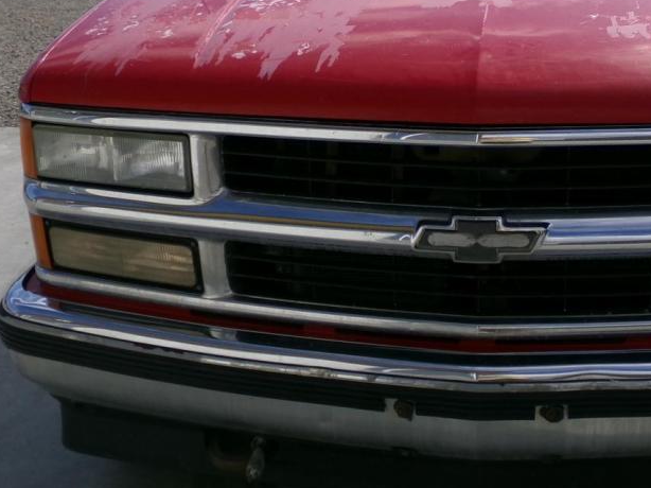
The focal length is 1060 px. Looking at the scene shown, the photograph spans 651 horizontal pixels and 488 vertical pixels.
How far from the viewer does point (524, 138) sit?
6.03 ft

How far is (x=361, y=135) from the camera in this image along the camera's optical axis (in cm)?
193

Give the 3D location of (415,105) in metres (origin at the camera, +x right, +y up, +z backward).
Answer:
(0.16, 0.25, -1.89)

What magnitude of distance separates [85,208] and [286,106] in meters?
0.54

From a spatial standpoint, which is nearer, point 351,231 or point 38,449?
point 351,231

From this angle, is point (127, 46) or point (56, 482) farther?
point (56, 482)

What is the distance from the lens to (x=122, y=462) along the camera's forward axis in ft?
8.88

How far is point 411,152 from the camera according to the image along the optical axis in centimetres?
195

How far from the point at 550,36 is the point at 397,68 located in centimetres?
31

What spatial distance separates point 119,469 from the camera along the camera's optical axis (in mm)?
3049

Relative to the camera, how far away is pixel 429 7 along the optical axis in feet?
7.08

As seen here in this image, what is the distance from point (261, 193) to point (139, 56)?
15.2 inches

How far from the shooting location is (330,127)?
195cm

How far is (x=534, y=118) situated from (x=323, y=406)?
0.69 meters

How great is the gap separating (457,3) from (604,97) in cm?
46

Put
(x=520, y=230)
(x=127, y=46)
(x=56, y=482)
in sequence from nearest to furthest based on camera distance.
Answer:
(x=520, y=230) < (x=127, y=46) < (x=56, y=482)

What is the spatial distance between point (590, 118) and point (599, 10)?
0.37 meters

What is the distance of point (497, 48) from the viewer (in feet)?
6.41

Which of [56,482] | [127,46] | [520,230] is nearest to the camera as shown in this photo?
[520,230]

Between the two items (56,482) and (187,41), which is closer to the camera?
(187,41)

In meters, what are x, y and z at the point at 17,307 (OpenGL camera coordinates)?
(-0.66, -0.13, -2.38)

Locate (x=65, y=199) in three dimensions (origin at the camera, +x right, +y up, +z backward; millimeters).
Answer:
(-543, 95, -2290)

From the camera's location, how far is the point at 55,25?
11.4 metres
